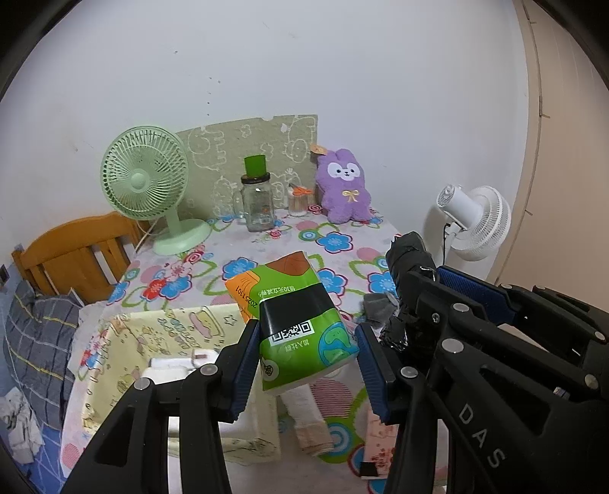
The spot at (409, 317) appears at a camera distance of 10.5 cm.
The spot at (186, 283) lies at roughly 42.9 cm from the camera.
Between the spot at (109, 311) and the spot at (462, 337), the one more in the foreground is the spot at (462, 337).
